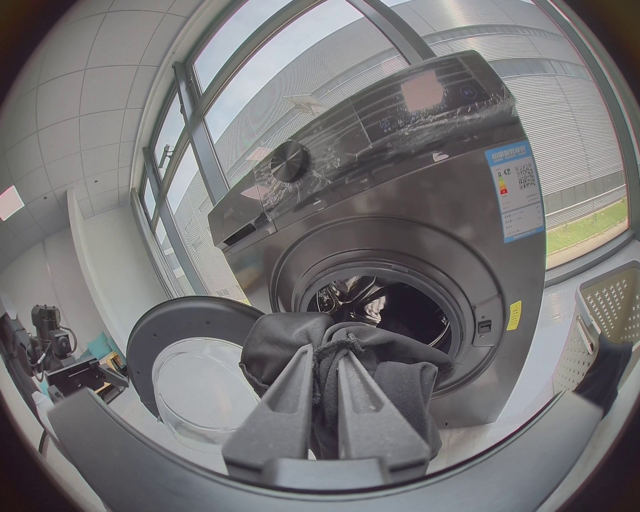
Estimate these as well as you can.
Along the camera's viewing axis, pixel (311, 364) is 72 millimeters out.
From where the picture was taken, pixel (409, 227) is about 197 millimeters away.
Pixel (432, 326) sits 444 millimeters from the camera.
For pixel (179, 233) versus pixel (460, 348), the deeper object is pixel (179, 233).
